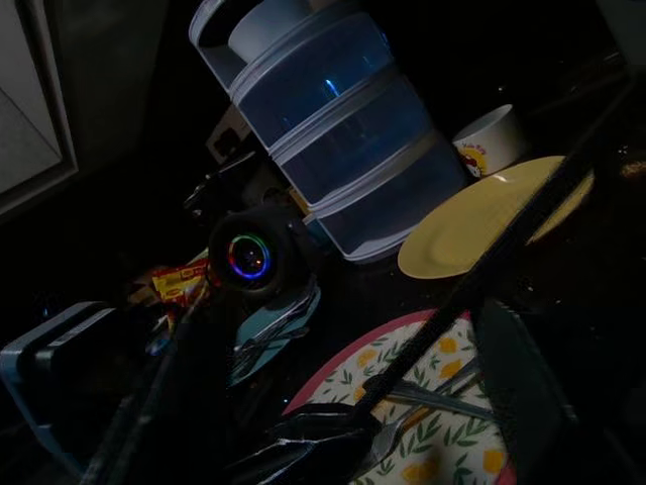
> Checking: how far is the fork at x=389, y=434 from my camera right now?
approximately 26.6 centimeters
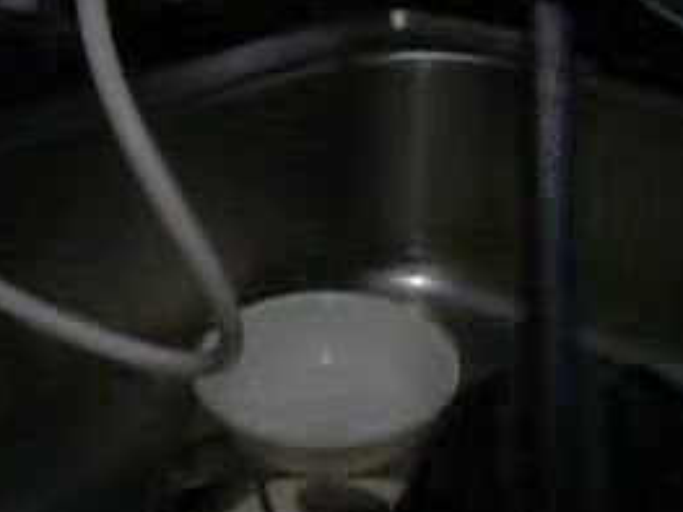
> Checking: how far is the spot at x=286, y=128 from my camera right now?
approximately 61.7 centimeters
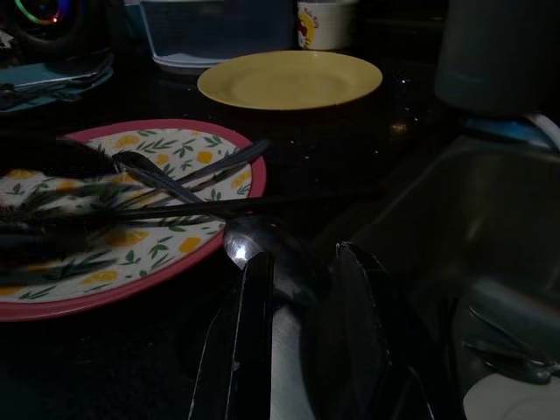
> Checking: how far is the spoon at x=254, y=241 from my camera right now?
approximately 18.2 centimeters
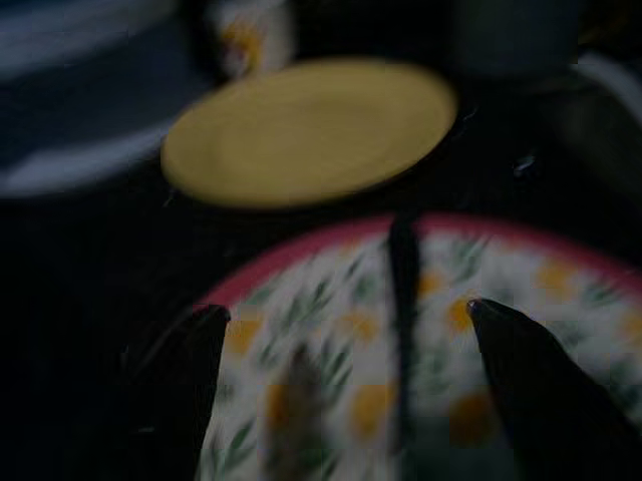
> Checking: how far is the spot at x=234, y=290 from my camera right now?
approximately 19.2 centimeters
